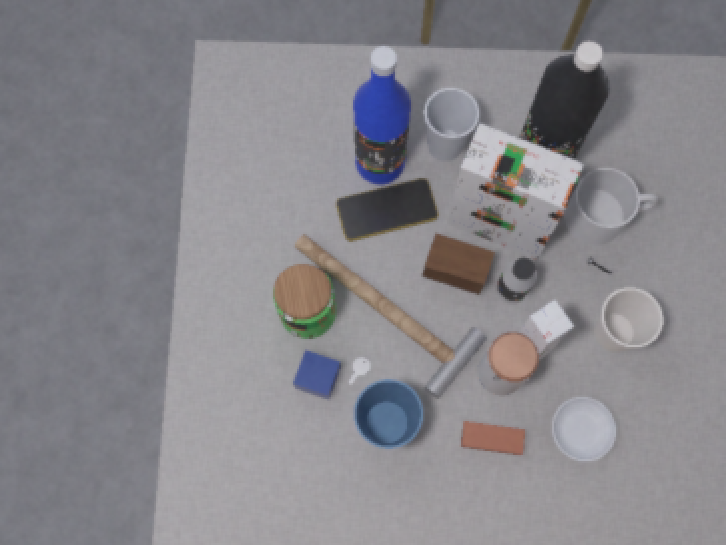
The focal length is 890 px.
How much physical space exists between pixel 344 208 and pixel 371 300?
15.1cm

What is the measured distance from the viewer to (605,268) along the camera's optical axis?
129.6cm

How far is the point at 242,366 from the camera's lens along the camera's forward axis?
1.265 metres

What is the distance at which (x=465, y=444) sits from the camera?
1212 millimetres

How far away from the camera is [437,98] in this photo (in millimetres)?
1282

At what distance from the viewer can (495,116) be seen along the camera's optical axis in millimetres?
1375

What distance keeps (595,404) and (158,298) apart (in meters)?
1.351

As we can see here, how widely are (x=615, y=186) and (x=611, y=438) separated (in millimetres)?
367

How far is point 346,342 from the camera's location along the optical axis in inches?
50.15

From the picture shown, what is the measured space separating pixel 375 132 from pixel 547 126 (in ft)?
0.739

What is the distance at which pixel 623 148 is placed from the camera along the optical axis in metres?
1.359

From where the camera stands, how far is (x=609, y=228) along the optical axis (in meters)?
1.246

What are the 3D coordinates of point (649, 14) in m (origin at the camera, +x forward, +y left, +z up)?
(2.509, -0.807, 0.725)

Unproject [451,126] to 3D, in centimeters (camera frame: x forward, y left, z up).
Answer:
(135.5, -13.5, 22.1)
